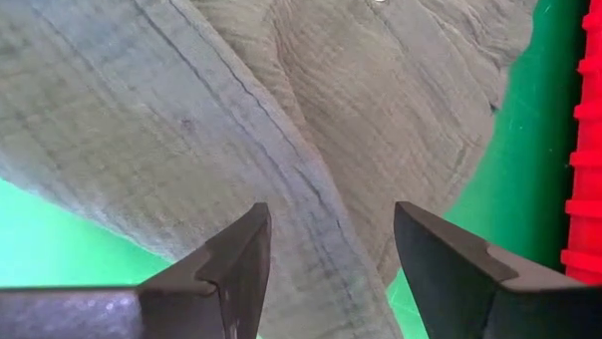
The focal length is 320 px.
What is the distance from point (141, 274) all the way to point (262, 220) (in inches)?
3.32

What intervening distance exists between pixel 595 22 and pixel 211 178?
272 mm

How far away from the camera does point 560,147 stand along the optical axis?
0.24m

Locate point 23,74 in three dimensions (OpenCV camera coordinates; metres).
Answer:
(-0.097, -0.033, 0.112)

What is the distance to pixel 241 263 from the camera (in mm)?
70

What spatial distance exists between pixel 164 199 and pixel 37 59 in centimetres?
6.6

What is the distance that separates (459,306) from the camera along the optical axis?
0.229 feet

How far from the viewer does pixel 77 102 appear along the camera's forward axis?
0.12 meters

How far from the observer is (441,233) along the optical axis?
0.258ft

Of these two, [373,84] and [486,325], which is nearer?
[486,325]

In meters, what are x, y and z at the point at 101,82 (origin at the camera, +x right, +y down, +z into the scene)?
(-0.075, -0.033, 0.121)

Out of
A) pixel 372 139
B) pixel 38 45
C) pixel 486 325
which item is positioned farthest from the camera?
pixel 372 139

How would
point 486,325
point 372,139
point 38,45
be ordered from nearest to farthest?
point 486,325 < point 38,45 < point 372,139

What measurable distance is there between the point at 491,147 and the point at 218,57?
0.19 m

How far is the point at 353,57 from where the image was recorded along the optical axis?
16.9 cm

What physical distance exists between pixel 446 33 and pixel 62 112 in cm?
19.6

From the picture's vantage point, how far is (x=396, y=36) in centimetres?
17.9

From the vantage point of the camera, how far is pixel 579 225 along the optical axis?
0.21 metres

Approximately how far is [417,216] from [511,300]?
37 millimetres

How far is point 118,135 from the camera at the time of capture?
124mm

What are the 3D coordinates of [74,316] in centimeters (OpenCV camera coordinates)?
(-2.4, 1.6, 3.4)

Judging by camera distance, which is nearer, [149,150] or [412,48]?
[149,150]

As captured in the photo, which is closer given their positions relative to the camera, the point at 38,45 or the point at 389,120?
the point at 38,45
